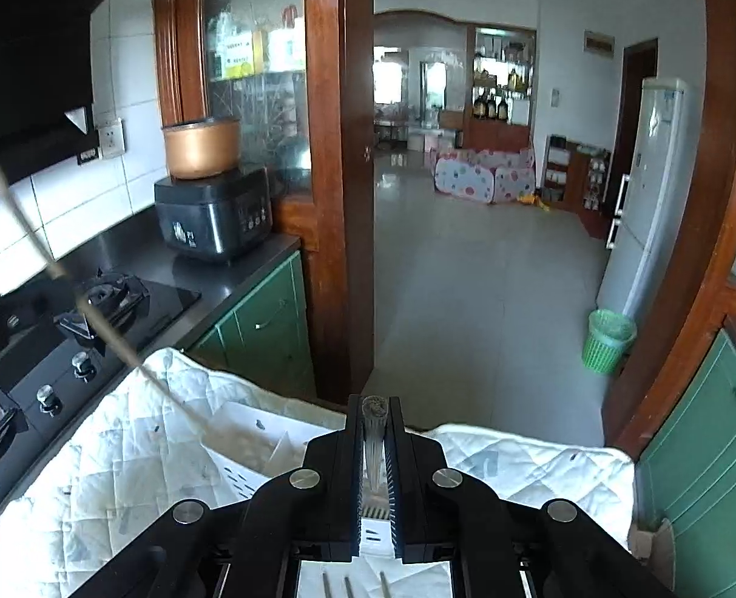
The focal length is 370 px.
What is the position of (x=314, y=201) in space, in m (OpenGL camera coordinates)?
(-0.154, 0.283, -1.049)

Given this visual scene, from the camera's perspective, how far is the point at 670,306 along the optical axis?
0.94 meters

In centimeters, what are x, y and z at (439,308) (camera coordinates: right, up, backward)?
(40.8, -5.4, -210.8)

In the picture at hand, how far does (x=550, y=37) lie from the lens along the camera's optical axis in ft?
9.69

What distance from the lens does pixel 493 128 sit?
4066 mm

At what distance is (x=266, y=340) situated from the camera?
3.259 feet

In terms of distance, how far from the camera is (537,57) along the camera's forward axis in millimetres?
3140

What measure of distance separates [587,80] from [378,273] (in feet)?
10.53

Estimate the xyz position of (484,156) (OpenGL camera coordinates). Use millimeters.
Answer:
(1302, 1609, -3847)

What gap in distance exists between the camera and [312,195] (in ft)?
3.48

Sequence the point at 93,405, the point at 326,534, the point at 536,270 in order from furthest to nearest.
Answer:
the point at 536,270 > the point at 93,405 > the point at 326,534

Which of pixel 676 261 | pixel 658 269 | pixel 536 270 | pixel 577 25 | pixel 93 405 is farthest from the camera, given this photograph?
pixel 577 25

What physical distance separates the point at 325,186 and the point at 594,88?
12.353 feet

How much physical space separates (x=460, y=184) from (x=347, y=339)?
293.2 cm

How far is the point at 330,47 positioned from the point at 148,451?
3.130 feet

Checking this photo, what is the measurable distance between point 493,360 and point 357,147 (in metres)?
1.21

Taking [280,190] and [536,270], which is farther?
[536,270]

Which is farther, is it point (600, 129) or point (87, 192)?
point (600, 129)

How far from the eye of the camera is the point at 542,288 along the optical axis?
7.520 ft

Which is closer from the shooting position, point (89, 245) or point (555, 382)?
point (89, 245)

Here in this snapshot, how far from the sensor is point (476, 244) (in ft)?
9.27

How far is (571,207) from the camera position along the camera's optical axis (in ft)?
11.84

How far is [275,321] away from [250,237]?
9.70 inches
